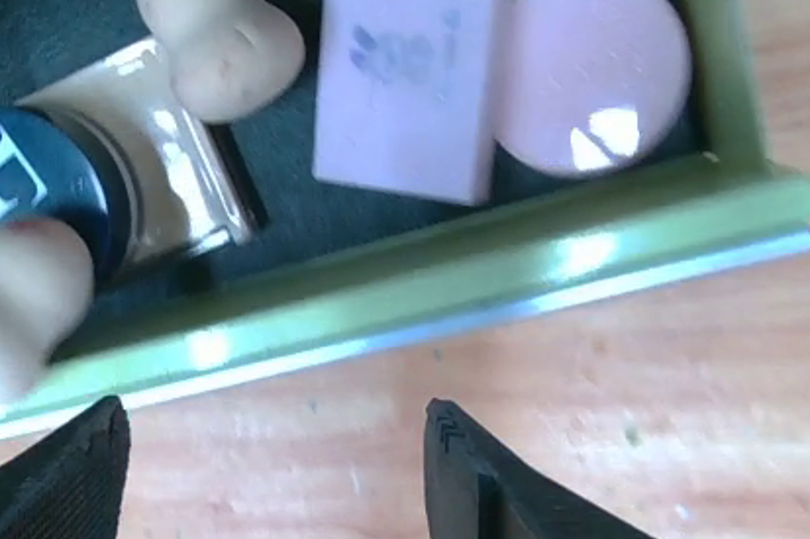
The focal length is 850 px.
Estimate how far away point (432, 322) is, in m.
0.210
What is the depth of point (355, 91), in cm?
23.7
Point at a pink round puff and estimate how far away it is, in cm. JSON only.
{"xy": [593, 65], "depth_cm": 22.0}
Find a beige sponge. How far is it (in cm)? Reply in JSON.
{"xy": [220, 26], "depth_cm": 22.3}
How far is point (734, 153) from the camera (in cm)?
21.3
